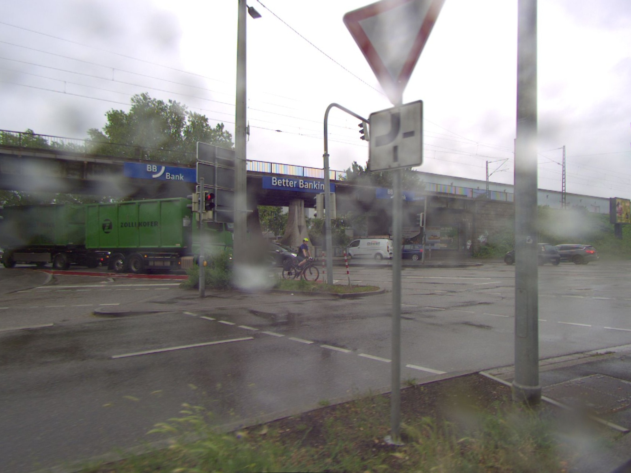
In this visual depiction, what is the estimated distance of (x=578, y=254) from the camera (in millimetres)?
30090

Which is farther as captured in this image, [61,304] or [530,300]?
[61,304]

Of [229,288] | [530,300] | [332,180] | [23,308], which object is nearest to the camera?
[530,300]

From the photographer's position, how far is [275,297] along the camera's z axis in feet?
35.1

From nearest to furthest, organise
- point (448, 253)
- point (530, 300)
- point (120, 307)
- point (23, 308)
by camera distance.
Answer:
1. point (530, 300)
2. point (120, 307)
3. point (23, 308)
4. point (448, 253)

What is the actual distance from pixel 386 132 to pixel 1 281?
1770 centimetres

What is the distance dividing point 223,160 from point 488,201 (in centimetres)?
3865

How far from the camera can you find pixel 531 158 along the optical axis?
11.0 feet

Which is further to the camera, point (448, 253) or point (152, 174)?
point (448, 253)

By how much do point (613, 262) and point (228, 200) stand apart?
11.2 meters

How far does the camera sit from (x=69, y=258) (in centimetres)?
2293

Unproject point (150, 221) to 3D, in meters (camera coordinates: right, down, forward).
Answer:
(-8.64, -0.76, 19.94)

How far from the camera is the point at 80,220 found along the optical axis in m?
23.3

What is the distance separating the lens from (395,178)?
2655 millimetres

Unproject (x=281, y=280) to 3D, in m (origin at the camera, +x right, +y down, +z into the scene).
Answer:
(-1.18, 1.42, 13.17)

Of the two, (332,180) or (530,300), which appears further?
(332,180)

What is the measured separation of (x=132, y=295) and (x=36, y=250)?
670 inches

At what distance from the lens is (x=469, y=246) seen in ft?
144

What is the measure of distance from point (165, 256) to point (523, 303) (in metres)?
18.9

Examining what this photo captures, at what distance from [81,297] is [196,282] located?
12.2 ft

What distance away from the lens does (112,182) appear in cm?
2584

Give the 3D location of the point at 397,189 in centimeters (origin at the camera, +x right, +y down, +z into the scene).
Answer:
(56, -30, 266)

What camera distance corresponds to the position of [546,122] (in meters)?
3.34
